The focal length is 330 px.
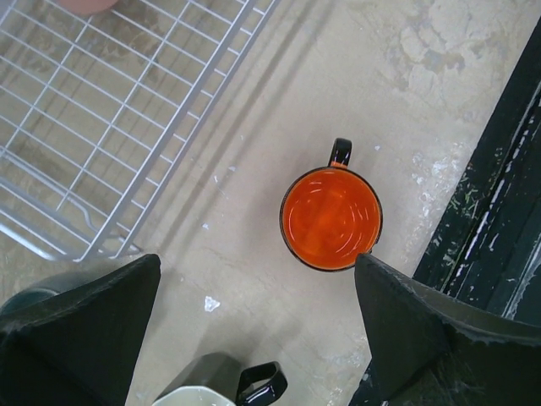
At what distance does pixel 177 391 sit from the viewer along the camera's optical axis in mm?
243

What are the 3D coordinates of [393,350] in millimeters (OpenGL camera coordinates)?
(37, -45, -102)

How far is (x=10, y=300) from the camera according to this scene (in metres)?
0.28

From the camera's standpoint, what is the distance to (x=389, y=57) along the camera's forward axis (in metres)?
0.38

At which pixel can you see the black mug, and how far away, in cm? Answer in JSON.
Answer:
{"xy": [211, 388], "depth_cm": 24.5}

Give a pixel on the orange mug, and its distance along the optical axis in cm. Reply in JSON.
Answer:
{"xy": [330, 219], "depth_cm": 35.7}

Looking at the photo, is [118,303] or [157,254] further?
[157,254]

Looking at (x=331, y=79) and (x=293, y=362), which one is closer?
(x=293, y=362)

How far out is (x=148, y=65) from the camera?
0.39m

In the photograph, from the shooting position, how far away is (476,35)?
0.38 m

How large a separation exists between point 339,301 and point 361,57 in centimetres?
28.0

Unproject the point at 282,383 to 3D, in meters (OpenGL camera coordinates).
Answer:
(0.006, -0.142, -0.261)

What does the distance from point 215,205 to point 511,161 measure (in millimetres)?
334

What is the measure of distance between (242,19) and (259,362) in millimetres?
339

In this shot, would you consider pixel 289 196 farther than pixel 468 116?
No

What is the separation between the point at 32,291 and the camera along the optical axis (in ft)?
0.92

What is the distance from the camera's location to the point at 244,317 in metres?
0.36

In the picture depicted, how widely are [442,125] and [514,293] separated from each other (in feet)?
0.65

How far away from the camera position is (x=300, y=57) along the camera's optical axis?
38.4cm
